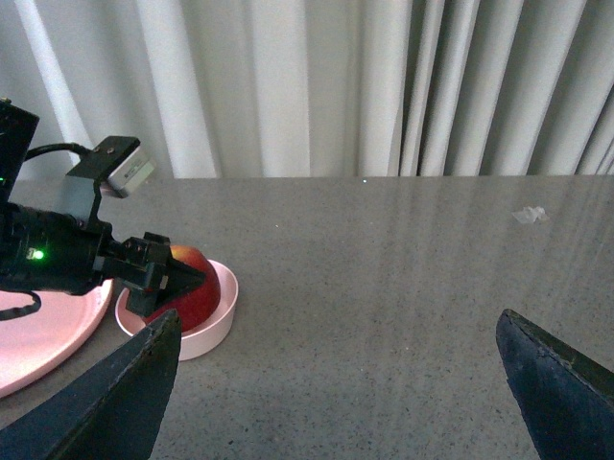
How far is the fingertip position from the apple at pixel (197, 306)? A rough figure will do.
about 30 cm
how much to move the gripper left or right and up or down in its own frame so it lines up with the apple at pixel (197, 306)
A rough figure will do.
12 cm to the left, then 18 cm down
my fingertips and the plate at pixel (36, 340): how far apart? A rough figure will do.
about 42 cm
